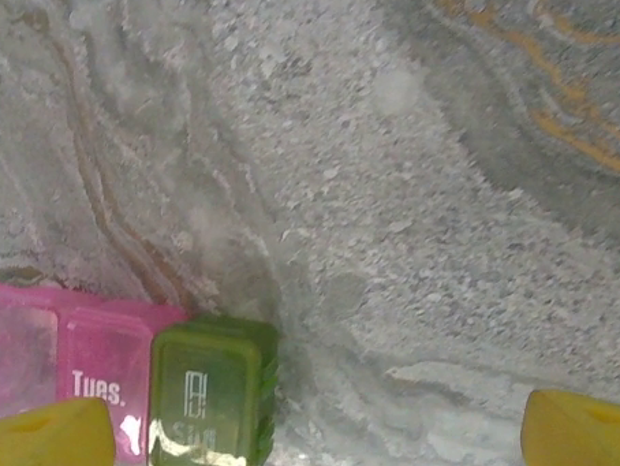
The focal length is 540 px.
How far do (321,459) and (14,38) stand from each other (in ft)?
0.521

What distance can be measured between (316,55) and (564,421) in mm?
104

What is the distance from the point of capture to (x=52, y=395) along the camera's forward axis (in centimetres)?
17.0

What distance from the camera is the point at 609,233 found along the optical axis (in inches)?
4.98

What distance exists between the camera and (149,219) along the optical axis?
159 mm

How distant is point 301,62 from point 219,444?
10.0cm

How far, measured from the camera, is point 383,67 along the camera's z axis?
13.7cm

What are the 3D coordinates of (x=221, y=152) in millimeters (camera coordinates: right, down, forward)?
(-25, -23, 151)

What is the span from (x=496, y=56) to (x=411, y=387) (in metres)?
0.088

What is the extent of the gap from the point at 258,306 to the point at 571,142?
92 millimetres

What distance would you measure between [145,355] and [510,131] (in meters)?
0.108

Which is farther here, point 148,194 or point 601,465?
point 148,194

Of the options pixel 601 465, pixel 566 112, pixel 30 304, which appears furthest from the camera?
pixel 30 304

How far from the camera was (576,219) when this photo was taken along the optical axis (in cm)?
12.8

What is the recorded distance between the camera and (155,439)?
0.138 m

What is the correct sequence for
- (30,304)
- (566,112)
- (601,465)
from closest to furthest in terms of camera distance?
(601,465)
(566,112)
(30,304)

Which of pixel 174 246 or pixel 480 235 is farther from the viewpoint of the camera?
pixel 174 246

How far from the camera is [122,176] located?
16.0 cm

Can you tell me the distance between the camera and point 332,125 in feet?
0.465

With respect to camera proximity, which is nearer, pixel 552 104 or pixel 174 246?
pixel 552 104

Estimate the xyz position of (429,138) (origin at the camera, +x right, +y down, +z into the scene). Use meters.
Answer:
(0.030, -0.024, 0.135)

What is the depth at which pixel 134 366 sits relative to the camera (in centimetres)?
13.9

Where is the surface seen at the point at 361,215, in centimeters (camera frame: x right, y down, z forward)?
(1.4, -0.5, 14.2)
